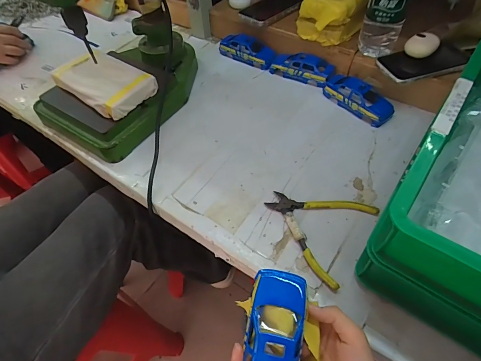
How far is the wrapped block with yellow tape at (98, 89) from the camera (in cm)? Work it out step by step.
Edge pixels: (61, 65), (141, 103)
Physical size parallel to the image plane ≈ 15.6 cm
Size in the image = √((141 - 61)² + (103 - 65)²) = 89 px
Focal length ≈ 300 px
Distance from the camera = focal length · physical size / size in the image = 300 · 15.6 / 89 = 52.6 cm
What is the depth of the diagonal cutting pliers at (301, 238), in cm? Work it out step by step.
Edge pixels: (274, 191), (335, 291)
Physical size parallel to the image plane ≈ 16.1 cm
Size in the image = √((335 - 274)² + (291 - 191)²) = 117 px
Distance from the camera = focal length · physical size / size in the image = 300 · 16.1 / 117 = 41.3 cm
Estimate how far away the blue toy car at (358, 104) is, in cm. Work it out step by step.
Edge pixels: (329, 78), (391, 117)
Physical size parallel to the image plane ≈ 13.2 cm
Size in the image = √((391 - 329)² + (117 - 78)²) = 73 px
Distance from the camera = focal length · physical size / size in the image = 300 · 13.2 / 73 = 54.2 cm
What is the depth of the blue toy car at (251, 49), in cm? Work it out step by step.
Edge pixels: (221, 39), (274, 59)
Physical size parallel to the image plane ≈ 12.1 cm
Size in the image = √((274 - 221)² + (59 - 39)²) = 57 px
Distance from the camera = focal length · physical size / size in the image = 300 · 12.1 / 57 = 63.7 cm
